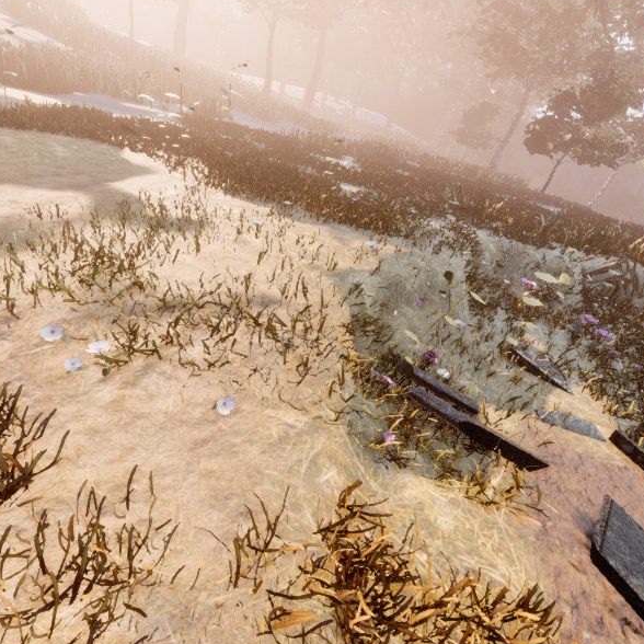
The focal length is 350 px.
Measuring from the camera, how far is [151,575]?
2.47 metres

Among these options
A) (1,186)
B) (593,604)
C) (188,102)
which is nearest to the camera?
(593,604)

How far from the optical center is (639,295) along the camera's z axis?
1209cm

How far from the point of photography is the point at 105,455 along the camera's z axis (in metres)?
3.35

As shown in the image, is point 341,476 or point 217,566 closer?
point 217,566

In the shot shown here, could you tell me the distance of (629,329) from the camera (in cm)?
967

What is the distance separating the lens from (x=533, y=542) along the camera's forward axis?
147 inches

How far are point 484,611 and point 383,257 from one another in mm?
5838

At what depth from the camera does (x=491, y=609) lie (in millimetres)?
3056

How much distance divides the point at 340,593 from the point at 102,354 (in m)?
3.58

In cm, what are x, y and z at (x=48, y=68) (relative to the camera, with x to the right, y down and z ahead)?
(-1388, -1290, 1810)

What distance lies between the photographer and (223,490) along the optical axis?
10.4 ft

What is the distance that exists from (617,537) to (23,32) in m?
37.8

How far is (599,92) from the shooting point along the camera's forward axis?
83.5 ft

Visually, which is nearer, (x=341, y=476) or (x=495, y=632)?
(x=495, y=632)

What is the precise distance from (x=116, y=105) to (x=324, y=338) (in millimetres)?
19900

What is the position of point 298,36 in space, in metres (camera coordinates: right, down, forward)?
(-4.61, -56.85, 70.07)

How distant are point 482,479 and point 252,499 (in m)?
2.64

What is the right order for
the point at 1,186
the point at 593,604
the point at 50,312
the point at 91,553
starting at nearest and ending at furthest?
1. the point at 91,553
2. the point at 593,604
3. the point at 50,312
4. the point at 1,186

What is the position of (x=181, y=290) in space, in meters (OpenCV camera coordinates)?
(-2.00, -0.45, 5.02)

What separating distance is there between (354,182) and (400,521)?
13121 millimetres

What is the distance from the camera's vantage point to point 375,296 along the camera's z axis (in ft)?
20.8
